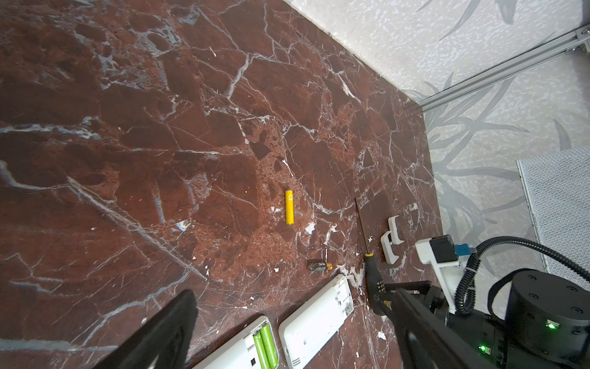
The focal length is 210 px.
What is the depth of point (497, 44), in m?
0.53
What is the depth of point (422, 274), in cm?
51.4
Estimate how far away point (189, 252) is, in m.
0.21
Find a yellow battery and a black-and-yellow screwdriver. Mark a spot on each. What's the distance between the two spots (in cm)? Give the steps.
Yellow battery: pixel (289, 216), depth ≈ 28.3 cm
Black-and-yellow screwdriver: pixel (375, 285), depth ≈ 35.7 cm
Gap across the image ≈ 19.1 cm
Depth gap = 35.7 - 28.3 = 7.4 cm
Straight-line distance = sqrt(gap across the image^2 + depth gap^2) = sqrt(19.1^2 + 7.4^2) = 20.5 cm
